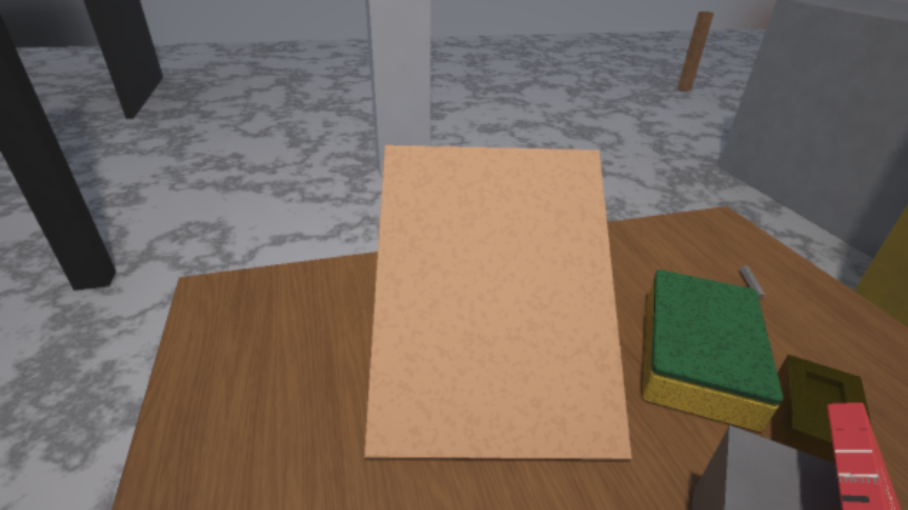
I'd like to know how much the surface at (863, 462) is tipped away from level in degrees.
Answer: 35
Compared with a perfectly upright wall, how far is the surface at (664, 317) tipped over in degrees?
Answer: 89
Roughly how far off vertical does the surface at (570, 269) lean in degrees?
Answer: 55
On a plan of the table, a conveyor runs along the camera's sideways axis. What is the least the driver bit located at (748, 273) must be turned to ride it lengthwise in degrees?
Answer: 82
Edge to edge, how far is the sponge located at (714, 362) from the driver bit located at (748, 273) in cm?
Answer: 3.7
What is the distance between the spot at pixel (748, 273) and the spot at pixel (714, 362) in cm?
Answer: 16.2
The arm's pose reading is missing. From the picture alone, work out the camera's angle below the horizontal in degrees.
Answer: 34
